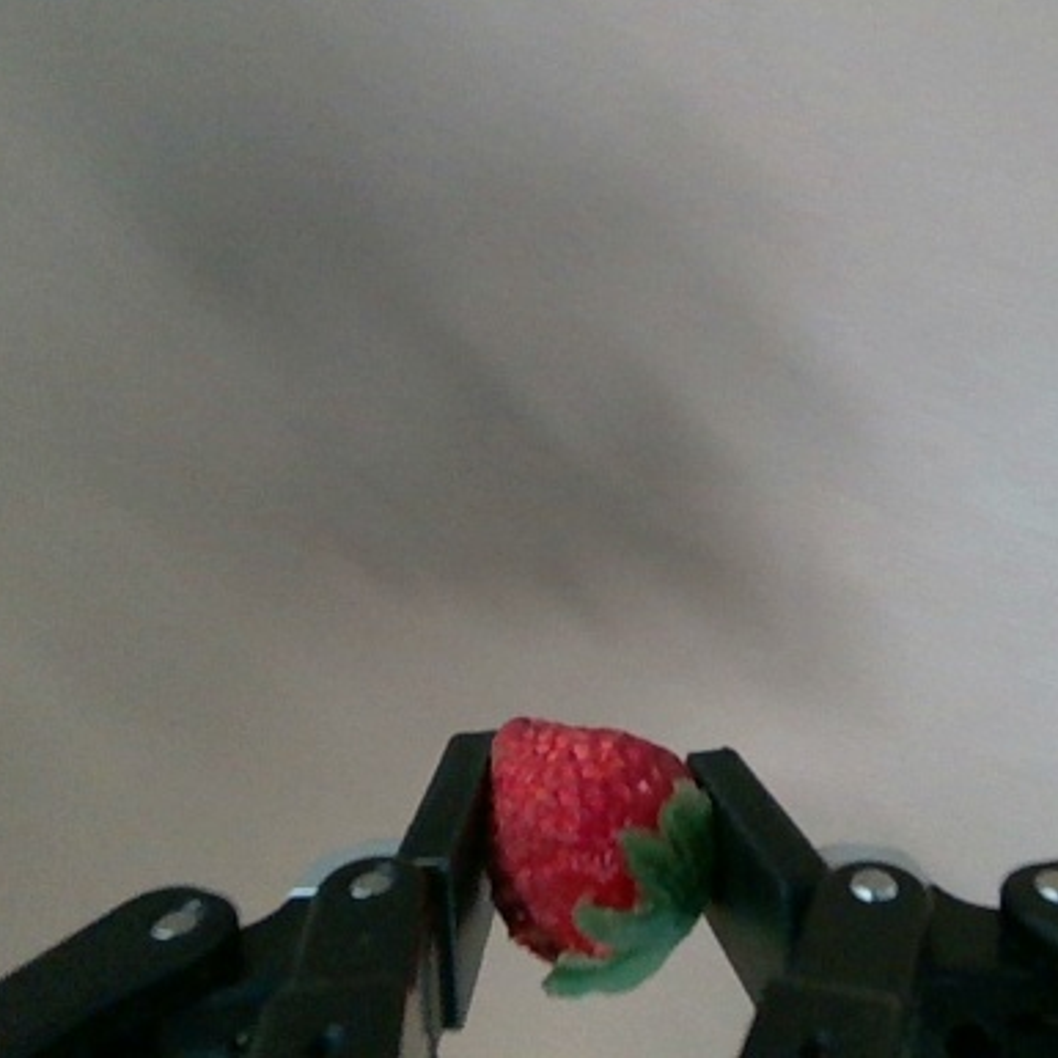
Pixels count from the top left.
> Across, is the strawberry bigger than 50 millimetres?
nope
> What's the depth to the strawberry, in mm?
125 millimetres
